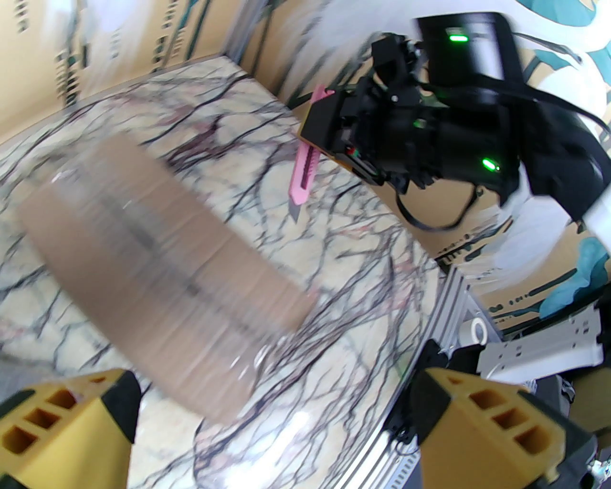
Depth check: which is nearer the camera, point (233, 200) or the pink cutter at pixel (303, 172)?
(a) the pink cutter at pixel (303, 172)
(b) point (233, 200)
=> a
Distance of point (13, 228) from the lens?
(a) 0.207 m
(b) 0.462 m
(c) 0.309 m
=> c
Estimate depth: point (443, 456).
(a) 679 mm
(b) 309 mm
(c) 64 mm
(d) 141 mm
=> c
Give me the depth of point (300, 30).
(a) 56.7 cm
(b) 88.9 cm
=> a
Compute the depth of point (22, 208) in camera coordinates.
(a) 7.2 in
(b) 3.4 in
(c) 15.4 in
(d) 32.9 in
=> a
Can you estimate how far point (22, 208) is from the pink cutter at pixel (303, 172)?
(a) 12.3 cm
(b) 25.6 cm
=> b
